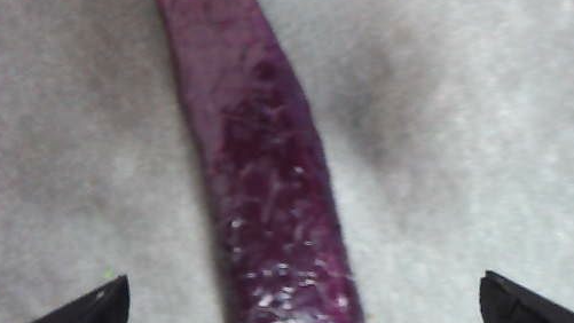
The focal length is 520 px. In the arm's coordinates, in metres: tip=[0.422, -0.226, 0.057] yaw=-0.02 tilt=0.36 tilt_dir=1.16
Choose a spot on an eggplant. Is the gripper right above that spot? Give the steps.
Eggplant: at (275, 244)
Going straight down, the gripper lands at: (300, 282)
Offset right in the image ≈ -0.007 m
Offset up in the image ≈ 0.011 m
Image right, in the arm's axes = (cos(yaw), sin(yaw)) = (cos(-0.02), sin(-0.02)) = (1.000, -0.020)
Image up, in the arm's axes = (-sin(yaw), cos(yaw)) = (0.020, 1.000)
Move = offset right · image right + offset up · image up = -0.007 · (1.000, -0.020) + 0.011 · (0.020, 1.000) = (-0.007, 0.011) m
New position = tip + move = (0.422, -0.226) + (-0.007, 0.011) = (0.415, -0.215) m
Length of the move = √((-0.007)² + 0.011²) = 0.013 m
Lined up (within 0.02 m)? 0.013 < 0.02, so yes
